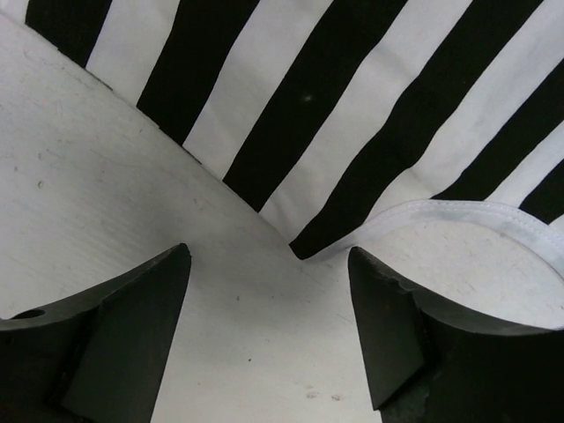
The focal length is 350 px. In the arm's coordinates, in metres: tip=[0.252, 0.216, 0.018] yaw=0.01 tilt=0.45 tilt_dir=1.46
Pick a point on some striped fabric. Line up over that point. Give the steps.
Striped fabric: pixel (357, 119)
Going straight down, the gripper lands at: (267, 249)
Error right in the image ~ 0.034 m
Error up in the image ~ 0.058 m
Image right, in the arm's axes = (cos(yaw), sin(yaw)) = (cos(0.01), sin(0.01)) = (1.000, 0.010)
Image up, in the arm's axes = (-sin(yaw), cos(yaw)) = (-0.010, 1.000)
Move = error right * image right + error up * image up = 0.034 * (1.000, 0.010) + 0.058 * (-0.010, 1.000) = (0.033, 0.058) m
New position = tip + move = (0.252, 0.216) + (0.033, 0.058) = (0.285, 0.274) m
Length of the move = sqrt(0.033**2 + 0.058**2) = 0.067 m
Already lined up (within 0.02 m)? 0.067 >= 0.02, so no
